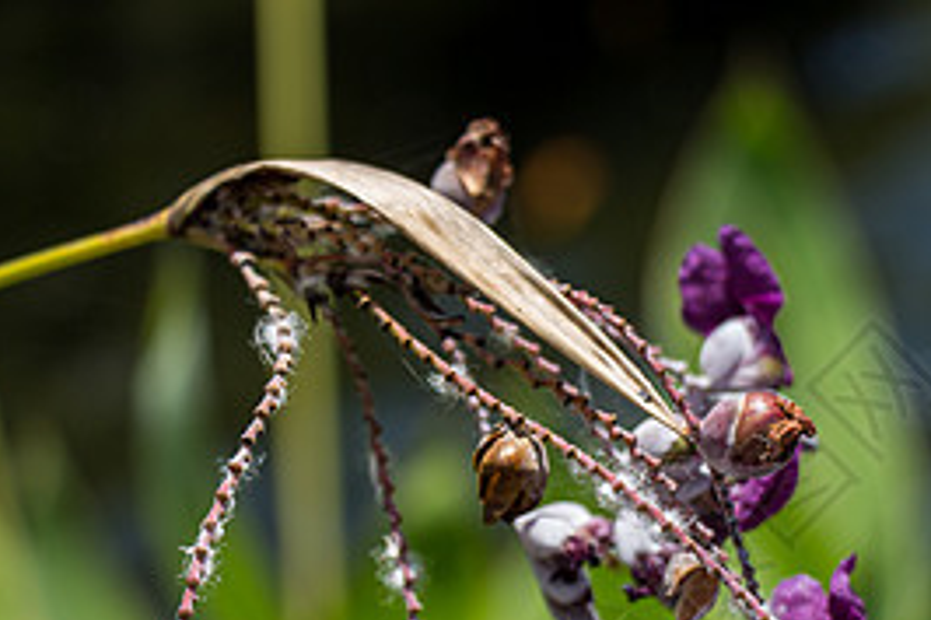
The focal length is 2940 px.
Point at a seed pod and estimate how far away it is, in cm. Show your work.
Pixel: (754, 432)
Opposite edges: (701, 446), (806, 418)
Size in pixels = √((806 − 701)² + (446 − 418)²) = 109 px
Actual size ≈ 1.0 cm
Depth = focal length × actual size / size in pixels = 2940 × 1.0 / 109 = 27.0 cm
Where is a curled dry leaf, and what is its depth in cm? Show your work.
Pixel: (460, 260)
Opposite edges: (239, 166), (684, 429)
Size in pixels = √((684 − 239)² + (429 − 166)²) = 517 px
Actual size ≈ 4.8 cm
Depth = focal length × actual size / size in pixels = 2940 × 4.8 / 517 = 27.3 cm
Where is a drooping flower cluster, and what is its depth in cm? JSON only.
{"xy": [631, 530], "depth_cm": 29.4}
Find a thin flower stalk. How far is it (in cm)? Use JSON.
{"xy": [229, 485], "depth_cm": 26.5}
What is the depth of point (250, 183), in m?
0.281
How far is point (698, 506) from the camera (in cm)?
28.3
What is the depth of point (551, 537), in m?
0.293
